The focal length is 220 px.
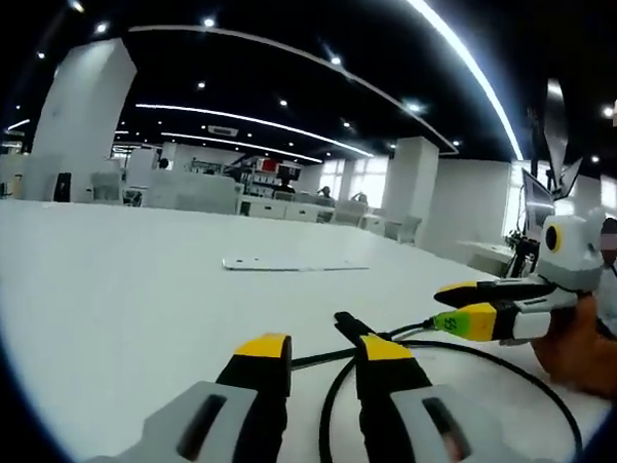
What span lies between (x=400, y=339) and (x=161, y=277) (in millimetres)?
298

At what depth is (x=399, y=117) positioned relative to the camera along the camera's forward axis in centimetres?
349.4

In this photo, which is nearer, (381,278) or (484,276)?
(381,278)

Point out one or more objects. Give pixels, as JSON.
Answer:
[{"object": "desk", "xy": [119, 277]}, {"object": "charging cable", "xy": [471, 350]}]

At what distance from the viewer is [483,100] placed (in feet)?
6.23

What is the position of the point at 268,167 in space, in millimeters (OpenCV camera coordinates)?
(-1115, -1752, 5752)

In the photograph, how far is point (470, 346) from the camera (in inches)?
6.80

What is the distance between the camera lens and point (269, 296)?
258 millimetres

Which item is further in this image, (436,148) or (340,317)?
(436,148)

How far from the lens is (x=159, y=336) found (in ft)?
0.44

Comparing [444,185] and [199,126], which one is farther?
[199,126]

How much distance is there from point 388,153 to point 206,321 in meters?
6.16

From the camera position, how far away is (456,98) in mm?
2199

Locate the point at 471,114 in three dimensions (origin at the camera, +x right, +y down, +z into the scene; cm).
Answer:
(263.0, -193.2, 239.4)

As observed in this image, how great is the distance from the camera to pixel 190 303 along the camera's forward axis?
0.20 meters

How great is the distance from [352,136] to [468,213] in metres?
3.37

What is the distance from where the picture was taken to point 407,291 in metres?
0.34

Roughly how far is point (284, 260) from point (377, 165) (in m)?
5.98
